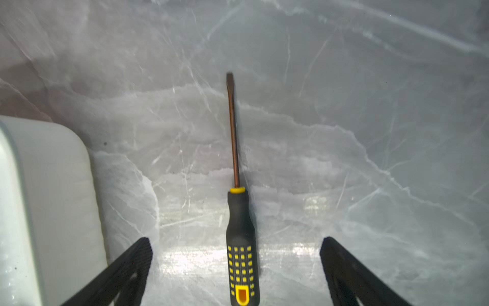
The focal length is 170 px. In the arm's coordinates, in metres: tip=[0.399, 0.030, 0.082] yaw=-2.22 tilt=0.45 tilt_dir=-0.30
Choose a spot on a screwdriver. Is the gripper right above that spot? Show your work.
Screwdriver: pixel (240, 232)
Spot straight below the gripper: (249, 205)
Gap right in the picture ≈ -0.007 m
Gap up in the picture ≈ -0.018 m
Picture right, in the arm's axes = (cos(yaw), sin(yaw)) = (cos(-2.22), sin(-2.22)) = (-0.605, -0.797)
Picture up, in the arm's axes = (-sin(yaw), cos(yaw)) = (0.797, -0.605)
Move = gap right × picture right + gap up × picture up = -0.007 × (-0.605, -0.797) + (-0.018) × (0.797, -0.605) = (-0.010, 0.016) m
Target = tip + move = (0.399, 0.030) + (-0.010, 0.016) = (0.389, 0.046) m
Length of the move = √((-0.010)² + 0.016²) = 0.019 m
Lined up (within 0.02 m)? 0.019 < 0.02, so yes
